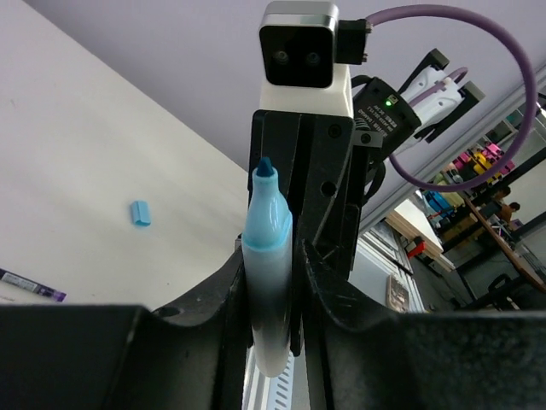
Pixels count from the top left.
What's the depth to the spot at pixel (252, 29) in m?
about 0.718 metres

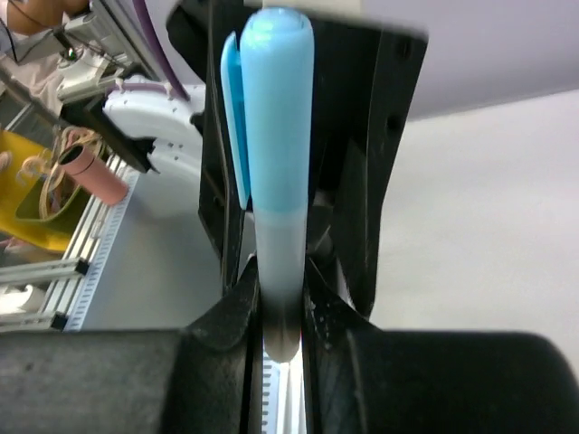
What's the depth to the spot at pixel (86, 306) in m?
about 0.642 metres

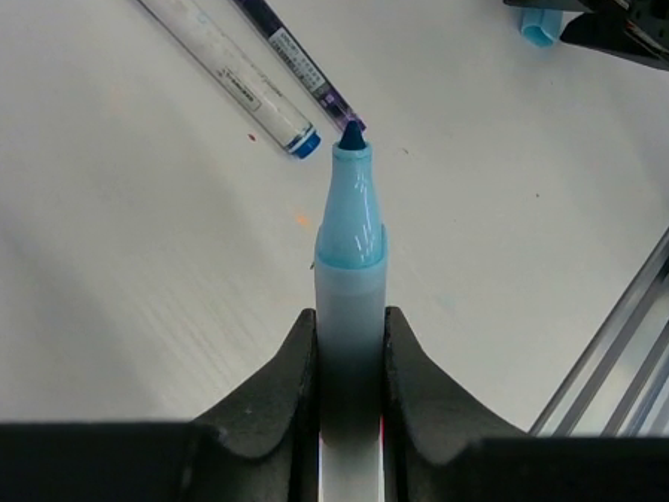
What's the depth to the spot at pixel (452, 43) in m?
about 0.321 metres

